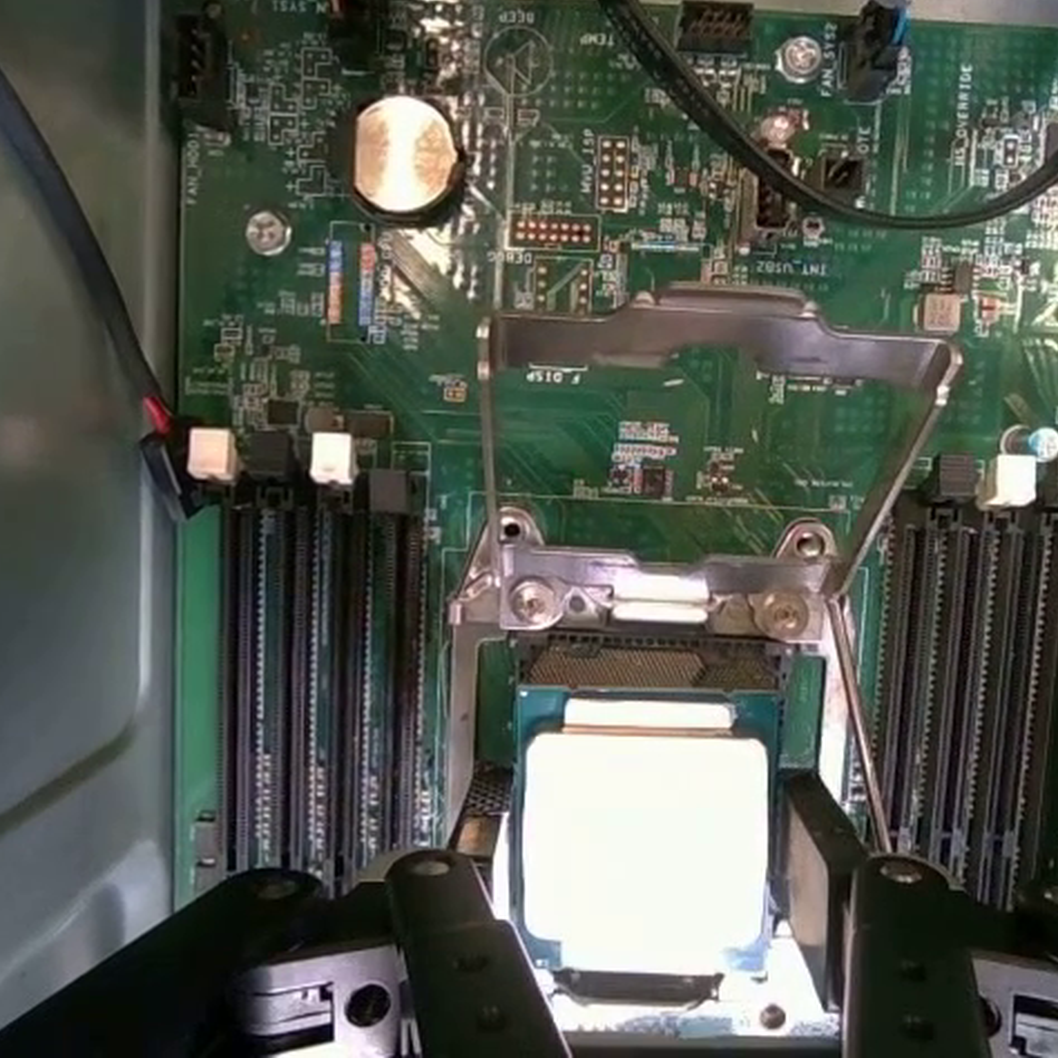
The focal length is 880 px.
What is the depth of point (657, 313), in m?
0.10
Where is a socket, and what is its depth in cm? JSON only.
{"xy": [628, 657], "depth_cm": 15.8}
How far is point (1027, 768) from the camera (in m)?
0.17
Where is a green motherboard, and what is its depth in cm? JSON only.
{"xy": [597, 255], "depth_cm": 16.0}
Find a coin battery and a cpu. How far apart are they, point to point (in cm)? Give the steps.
Coin battery: at (407, 155), depth: about 15.4 cm
Cpu: at (646, 847), depth: about 13.9 cm
Gap across the image: about 12.3 cm
Depth gap = 15.4 - 13.9 = 1.5 cm
Straight-line distance = sqrt(gap across the image^2 + depth gap^2) = sqrt(12.3^2 + 1.5^2) = 12.4 cm
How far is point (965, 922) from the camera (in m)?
0.09
